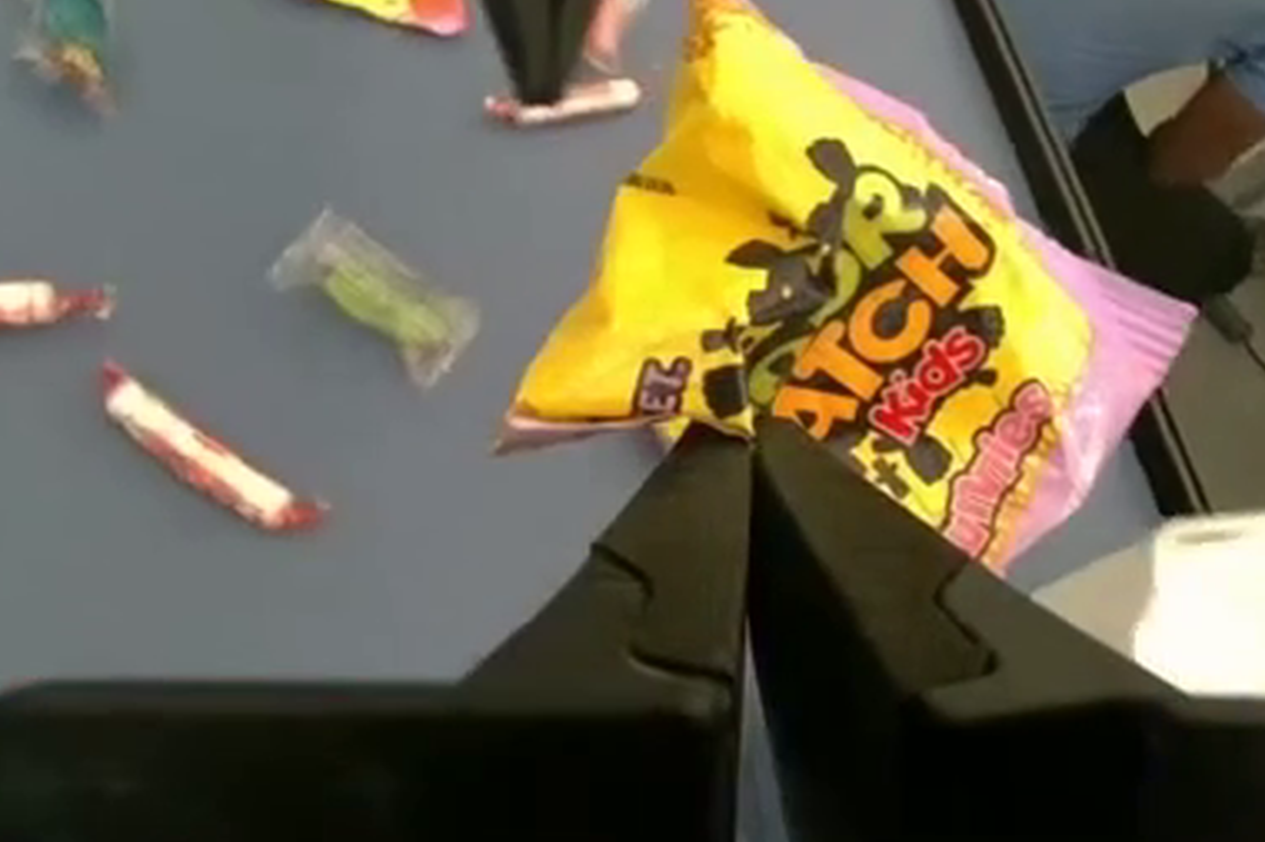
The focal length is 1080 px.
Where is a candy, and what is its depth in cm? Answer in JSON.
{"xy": [171, 440], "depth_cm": 33.1}
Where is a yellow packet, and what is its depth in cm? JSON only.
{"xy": [823, 294], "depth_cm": 10.5}
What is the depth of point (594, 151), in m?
0.474
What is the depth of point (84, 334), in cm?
34.0
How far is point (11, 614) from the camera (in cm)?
29.7
